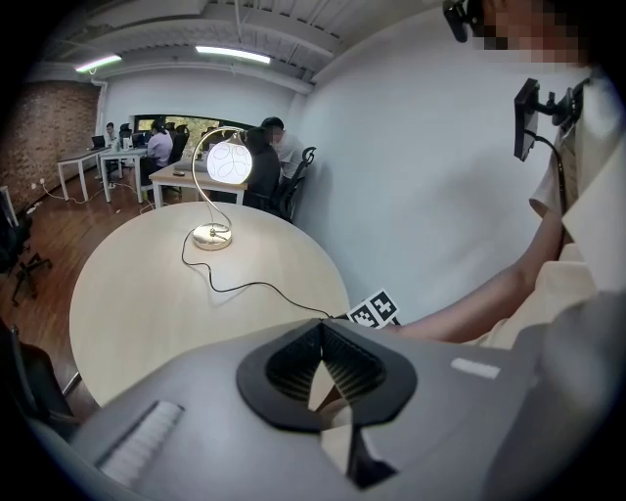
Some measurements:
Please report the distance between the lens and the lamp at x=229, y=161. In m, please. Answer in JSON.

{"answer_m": 0.328}

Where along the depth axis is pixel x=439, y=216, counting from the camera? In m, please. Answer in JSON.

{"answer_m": 0.522}

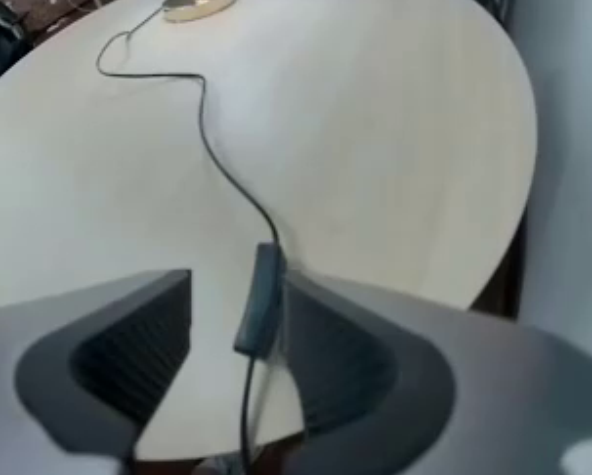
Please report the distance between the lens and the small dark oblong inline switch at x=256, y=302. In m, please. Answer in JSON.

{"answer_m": 0.164}

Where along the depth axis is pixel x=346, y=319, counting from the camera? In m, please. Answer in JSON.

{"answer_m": 0.088}

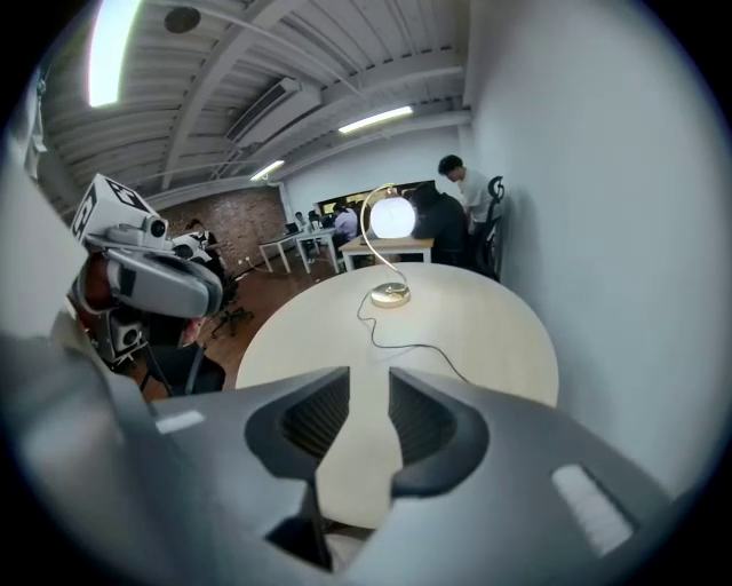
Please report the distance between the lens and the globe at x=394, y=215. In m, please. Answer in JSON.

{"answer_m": 0.448}

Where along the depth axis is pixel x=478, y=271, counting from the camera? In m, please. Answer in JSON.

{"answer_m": 1.318}

